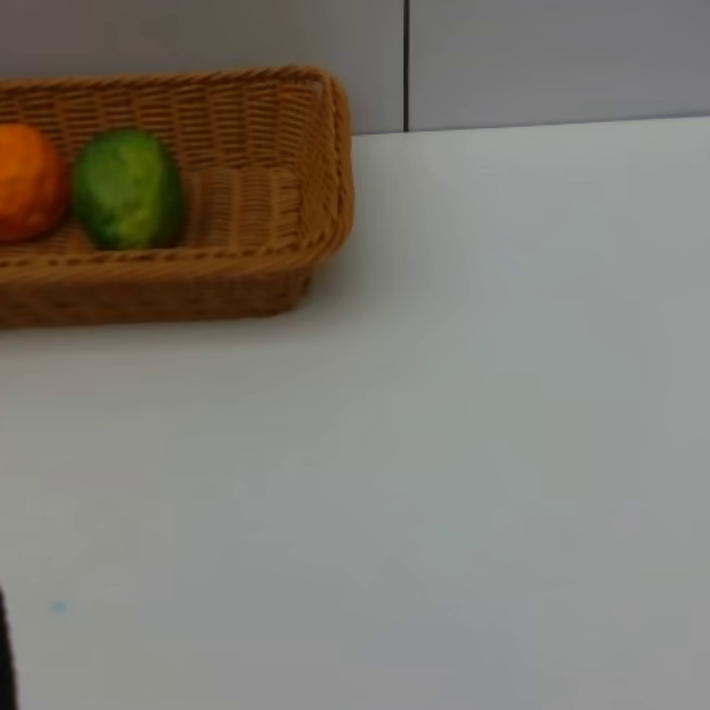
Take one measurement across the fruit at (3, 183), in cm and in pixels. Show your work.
True span ≈ 6.7 cm
Edges: (3, 124), (3, 240)
Span in pixels = 240 − 124 = 116 px
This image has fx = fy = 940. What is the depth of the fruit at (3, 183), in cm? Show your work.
Depth = focal length × true span ÷ span in pixels = 940 × 6.7 ÷ 116 = 54.3 cm
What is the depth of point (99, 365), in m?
0.516
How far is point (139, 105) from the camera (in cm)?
59.3
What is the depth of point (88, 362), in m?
0.518
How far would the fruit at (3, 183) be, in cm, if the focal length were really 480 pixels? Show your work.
Depth = focal length × true span ÷ span in pixels = 480 × 6.7 ÷ 116 = 27.7 cm
